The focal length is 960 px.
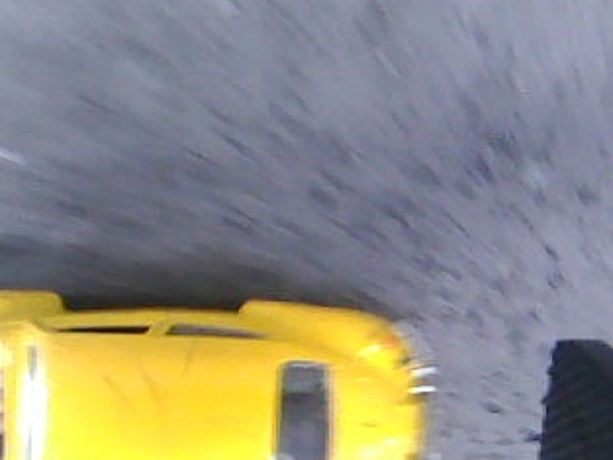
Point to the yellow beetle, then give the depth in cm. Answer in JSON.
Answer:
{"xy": [202, 433], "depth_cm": 16.6}

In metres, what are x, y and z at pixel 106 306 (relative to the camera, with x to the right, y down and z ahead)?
(-0.042, 0.016, 0.205)

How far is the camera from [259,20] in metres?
0.204

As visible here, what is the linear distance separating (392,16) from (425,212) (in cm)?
4.2

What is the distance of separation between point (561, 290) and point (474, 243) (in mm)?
19

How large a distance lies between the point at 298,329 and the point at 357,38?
6.4cm

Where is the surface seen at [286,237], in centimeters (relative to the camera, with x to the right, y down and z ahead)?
(-0.4, 0.2, 20.2)

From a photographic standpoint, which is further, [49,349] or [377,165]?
[377,165]

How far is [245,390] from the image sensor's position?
169mm

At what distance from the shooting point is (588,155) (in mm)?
197

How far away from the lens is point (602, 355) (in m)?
0.111

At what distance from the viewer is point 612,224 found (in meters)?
0.196

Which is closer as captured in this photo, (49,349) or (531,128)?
(49,349)

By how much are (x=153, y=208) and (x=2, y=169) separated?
0.035 meters

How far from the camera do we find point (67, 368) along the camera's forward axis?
0.169 metres

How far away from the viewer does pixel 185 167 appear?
20.5 centimetres

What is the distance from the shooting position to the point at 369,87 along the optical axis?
7.93 inches
